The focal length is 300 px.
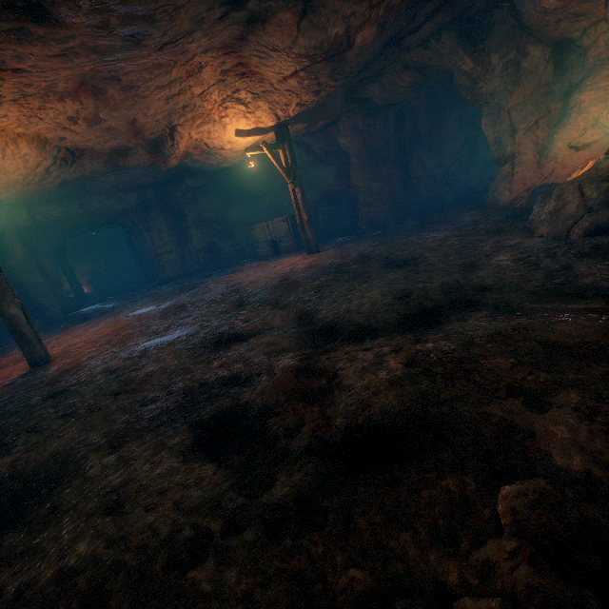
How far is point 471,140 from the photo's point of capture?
16.7 m

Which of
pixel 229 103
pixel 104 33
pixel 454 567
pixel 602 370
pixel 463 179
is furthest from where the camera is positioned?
pixel 463 179

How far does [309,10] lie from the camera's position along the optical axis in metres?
5.42

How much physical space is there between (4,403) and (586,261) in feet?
25.6

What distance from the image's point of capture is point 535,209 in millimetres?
6441

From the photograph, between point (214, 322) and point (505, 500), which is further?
point (214, 322)

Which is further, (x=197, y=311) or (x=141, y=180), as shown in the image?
(x=141, y=180)

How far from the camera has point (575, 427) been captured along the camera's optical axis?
1490mm

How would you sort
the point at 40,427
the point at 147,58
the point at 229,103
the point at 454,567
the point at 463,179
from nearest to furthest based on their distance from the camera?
1. the point at 454,567
2. the point at 40,427
3. the point at 147,58
4. the point at 229,103
5. the point at 463,179

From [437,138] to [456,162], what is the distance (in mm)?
2082

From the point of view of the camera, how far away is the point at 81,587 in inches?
56.8

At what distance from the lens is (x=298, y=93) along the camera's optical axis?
8695 millimetres

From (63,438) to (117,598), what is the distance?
2223mm

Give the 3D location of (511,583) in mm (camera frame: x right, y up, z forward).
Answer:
(615, -830, 905)

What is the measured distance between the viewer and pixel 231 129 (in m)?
10.2

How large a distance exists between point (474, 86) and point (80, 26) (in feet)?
32.0

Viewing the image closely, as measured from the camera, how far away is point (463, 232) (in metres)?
7.59

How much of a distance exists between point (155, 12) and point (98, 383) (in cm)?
544

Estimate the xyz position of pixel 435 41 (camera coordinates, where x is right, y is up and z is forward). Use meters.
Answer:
(3.58, 7.19, 8.32)

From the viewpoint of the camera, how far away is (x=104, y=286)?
77.7ft

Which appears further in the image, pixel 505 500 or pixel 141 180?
pixel 141 180

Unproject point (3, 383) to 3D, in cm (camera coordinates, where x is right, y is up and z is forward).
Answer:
(-592, -154, 598)

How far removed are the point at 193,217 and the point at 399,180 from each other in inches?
457
